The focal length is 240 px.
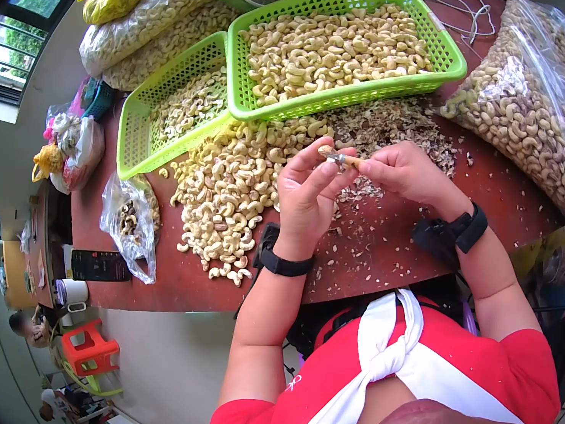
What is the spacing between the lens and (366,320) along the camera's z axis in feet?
0.855

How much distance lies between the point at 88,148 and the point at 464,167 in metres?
0.894

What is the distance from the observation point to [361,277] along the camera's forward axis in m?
0.315

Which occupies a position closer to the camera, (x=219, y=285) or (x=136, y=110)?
(x=219, y=285)

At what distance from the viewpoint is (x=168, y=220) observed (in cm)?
44.8

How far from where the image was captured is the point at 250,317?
30.1 centimetres

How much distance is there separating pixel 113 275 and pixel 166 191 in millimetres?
251

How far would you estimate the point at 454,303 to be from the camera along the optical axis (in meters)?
0.323

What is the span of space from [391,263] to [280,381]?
0.720 ft

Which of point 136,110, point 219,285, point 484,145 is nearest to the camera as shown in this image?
point 484,145

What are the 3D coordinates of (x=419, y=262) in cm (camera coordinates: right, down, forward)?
(19.3, 7.1, 28.6)

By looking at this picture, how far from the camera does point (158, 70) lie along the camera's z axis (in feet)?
1.346

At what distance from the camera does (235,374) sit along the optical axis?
0.789 feet

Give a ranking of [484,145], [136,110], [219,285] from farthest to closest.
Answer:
1. [136,110]
2. [219,285]
3. [484,145]

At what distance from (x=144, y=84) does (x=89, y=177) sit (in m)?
0.412

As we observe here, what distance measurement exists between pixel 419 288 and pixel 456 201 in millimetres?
207

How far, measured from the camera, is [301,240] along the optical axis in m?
0.267

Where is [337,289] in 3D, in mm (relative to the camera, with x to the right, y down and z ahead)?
(80, 113, 325)

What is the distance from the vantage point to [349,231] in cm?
32.5

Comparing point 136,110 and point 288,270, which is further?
point 136,110

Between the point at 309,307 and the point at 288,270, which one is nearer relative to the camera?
the point at 288,270

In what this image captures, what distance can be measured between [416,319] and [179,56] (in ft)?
2.036

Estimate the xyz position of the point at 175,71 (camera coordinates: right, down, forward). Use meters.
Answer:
(-0.245, -0.317, 0.420)
